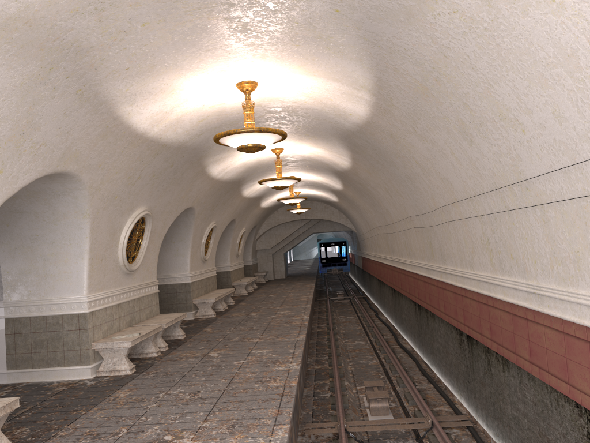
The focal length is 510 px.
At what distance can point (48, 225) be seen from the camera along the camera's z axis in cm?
748

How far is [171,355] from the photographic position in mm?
8950

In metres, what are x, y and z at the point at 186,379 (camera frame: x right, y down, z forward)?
(-1.50, 2.20, 7.11)

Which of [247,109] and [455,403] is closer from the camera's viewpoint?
[247,109]

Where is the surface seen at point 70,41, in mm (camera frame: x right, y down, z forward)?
(-1993, -1590, 4526)

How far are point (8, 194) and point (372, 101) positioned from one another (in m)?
4.36

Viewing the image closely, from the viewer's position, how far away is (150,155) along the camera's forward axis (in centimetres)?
809

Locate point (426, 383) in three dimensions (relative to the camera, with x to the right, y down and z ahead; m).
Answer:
(2.49, 3.06, 9.65)

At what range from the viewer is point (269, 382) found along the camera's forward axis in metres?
6.65

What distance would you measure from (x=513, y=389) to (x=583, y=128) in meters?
3.77

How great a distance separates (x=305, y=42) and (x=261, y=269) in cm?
2286

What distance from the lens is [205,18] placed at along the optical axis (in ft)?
16.3

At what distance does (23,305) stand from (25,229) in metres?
1.16

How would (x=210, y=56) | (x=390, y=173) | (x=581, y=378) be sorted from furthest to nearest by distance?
1. (x=390, y=173)
2. (x=210, y=56)
3. (x=581, y=378)

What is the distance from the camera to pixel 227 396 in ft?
20.2

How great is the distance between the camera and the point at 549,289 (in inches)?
179

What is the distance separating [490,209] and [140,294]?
6868 mm

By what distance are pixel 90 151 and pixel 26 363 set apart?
3.55 metres

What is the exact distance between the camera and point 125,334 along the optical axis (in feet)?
27.5

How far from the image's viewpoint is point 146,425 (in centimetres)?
532

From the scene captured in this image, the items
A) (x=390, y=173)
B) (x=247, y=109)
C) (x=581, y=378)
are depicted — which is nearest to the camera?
(x=581, y=378)

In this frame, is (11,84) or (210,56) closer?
(11,84)

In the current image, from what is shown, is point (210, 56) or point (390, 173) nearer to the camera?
point (210, 56)
